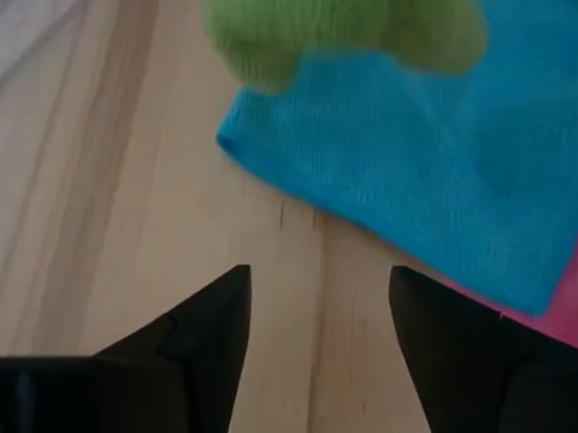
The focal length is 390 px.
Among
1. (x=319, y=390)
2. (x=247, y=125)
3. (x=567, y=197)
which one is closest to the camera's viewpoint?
(x=567, y=197)

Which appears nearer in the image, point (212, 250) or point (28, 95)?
point (212, 250)

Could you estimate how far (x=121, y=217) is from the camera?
0.206m

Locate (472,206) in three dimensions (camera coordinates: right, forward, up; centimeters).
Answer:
(7.6, 16.0, 0.4)

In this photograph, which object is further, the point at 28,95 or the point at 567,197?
the point at 28,95

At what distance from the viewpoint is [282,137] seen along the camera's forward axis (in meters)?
0.197

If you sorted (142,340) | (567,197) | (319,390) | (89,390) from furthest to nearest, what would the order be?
(319,390), (567,197), (142,340), (89,390)

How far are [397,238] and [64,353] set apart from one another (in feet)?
0.552

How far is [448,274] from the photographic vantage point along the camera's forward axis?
0.158 metres

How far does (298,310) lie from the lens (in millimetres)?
184

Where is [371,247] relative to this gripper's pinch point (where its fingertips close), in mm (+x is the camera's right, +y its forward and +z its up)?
(29, 78, 5)

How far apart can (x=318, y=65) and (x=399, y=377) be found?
158mm

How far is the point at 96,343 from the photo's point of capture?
0.618ft

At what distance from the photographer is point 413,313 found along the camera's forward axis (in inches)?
3.51

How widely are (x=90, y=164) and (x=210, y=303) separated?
0.172 m

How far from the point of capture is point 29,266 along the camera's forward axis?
0.202m

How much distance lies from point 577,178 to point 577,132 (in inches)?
0.81

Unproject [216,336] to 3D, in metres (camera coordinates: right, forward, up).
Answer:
(-0.013, 0.070, -0.021)

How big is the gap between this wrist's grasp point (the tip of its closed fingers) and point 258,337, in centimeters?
8.5

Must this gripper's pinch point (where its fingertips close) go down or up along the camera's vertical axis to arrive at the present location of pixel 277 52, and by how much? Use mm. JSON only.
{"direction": "up", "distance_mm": 60}

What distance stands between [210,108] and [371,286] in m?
0.130

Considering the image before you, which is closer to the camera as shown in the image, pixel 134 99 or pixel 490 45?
pixel 490 45

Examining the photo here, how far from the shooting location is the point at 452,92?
188 millimetres

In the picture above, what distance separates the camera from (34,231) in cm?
20.8

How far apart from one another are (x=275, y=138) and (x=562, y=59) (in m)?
0.138

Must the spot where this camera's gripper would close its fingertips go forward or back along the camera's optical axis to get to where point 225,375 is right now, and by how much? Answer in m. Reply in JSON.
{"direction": "back", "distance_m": 0.031}

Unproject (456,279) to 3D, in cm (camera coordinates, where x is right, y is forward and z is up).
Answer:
(6.8, 15.5, -2.5)
